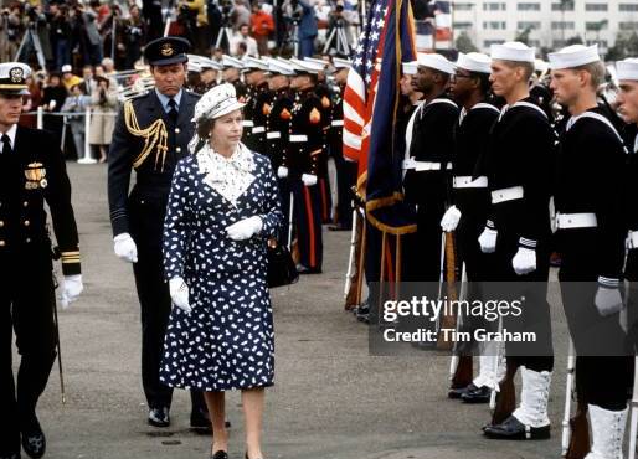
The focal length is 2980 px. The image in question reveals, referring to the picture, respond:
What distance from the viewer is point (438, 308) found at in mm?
23132

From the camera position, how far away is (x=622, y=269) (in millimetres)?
14596

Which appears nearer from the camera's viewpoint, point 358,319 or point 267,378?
point 267,378

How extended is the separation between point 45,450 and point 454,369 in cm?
395

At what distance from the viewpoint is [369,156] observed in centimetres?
2400

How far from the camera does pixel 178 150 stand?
60.0 ft

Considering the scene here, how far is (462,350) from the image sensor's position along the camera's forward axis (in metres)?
19.8

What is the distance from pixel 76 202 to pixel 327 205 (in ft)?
22.6

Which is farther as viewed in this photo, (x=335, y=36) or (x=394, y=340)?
(x=335, y=36)

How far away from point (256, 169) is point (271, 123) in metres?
16.6

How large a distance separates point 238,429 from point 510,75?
2.71 meters

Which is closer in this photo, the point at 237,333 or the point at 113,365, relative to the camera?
the point at 237,333

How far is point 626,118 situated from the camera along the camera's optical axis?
13634mm

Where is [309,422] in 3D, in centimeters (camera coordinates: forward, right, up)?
(1808, -6, -117)

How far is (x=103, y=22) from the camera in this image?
6528 centimetres

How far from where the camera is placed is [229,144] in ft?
52.3

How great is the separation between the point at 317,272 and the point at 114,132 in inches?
547

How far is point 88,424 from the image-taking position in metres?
18.0

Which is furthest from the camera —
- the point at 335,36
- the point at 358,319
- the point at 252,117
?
the point at 335,36

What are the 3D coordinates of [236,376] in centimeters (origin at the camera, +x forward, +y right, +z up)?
(1547, -43, -76)

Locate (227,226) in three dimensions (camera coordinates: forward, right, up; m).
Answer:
(15.76, -0.48, 0.02)

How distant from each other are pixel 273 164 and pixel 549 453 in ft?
53.9

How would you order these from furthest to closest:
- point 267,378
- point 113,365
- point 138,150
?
1. point 113,365
2. point 138,150
3. point 267,378
